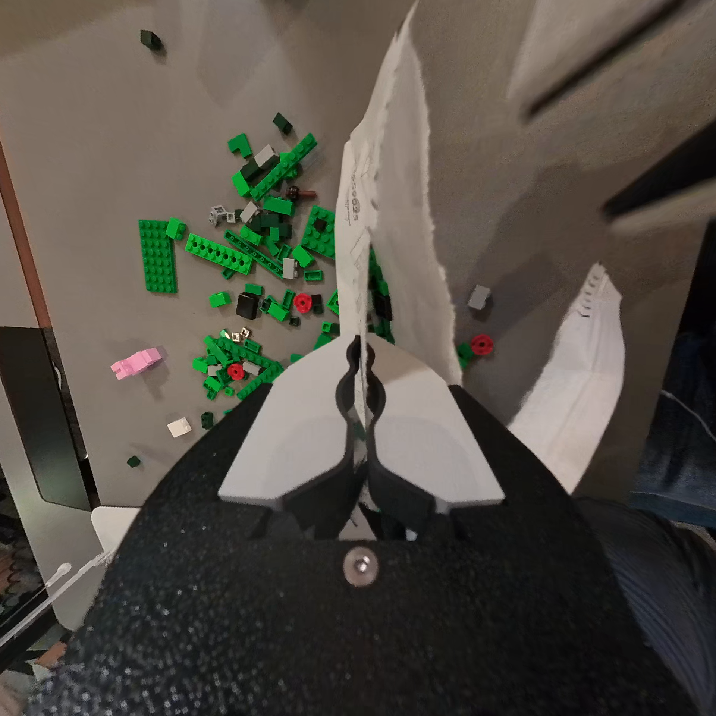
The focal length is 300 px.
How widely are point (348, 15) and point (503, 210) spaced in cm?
16.7

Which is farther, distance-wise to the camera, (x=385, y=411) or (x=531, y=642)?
(x=385, y=411)

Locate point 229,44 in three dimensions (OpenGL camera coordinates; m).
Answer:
(-0.095, 0.233, -0.223)

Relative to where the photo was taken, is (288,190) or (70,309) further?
(70,309)

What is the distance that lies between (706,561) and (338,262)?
0.28 m

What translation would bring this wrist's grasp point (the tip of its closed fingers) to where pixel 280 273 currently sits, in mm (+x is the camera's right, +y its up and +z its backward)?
(-66, 63, -112)

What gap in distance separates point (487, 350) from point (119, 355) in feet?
1.22

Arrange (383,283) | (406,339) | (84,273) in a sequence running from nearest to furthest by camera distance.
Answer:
(406,339), (383,283), (84,273)

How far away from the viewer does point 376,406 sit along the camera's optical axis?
0.336ft

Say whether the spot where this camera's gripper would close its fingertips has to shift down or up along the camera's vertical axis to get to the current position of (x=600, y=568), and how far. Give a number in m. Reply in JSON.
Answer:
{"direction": "down", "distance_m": 0.047}

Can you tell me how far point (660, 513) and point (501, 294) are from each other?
36.4 cm

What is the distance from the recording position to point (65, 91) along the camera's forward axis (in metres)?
0.26

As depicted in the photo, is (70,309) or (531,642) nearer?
(531,642)

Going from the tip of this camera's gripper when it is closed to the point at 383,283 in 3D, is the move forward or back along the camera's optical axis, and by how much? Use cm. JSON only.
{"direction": "forward", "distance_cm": 5.2}

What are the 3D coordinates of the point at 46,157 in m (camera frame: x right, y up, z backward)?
(-0.297, 0.190, -0.286)

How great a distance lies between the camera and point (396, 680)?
0.127ft

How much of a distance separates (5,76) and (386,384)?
1.506 feet

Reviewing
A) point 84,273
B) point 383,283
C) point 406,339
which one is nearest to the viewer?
point 406,339

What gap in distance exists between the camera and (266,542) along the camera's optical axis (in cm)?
5.7

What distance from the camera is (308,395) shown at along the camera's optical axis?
0.09 meters

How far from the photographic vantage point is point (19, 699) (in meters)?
2.11

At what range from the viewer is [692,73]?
169 mm

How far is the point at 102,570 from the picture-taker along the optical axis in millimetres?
447

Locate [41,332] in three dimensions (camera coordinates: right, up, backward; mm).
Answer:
(-367, 29, -349)

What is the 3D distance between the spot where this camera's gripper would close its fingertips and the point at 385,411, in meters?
0.06

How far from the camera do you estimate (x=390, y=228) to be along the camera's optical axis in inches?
3.30

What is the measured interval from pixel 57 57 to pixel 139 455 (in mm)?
390
